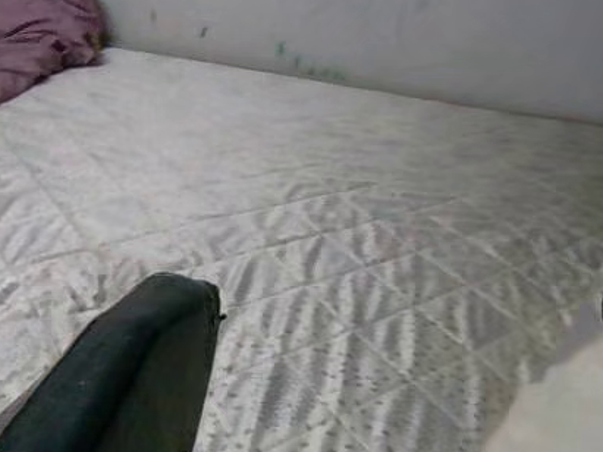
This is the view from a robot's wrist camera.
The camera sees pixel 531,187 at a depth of 98.2 cm.
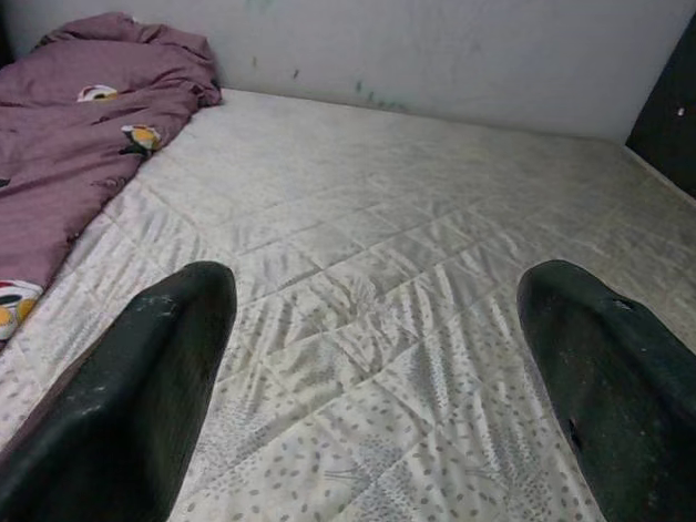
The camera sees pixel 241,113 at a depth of 108.5 cm.
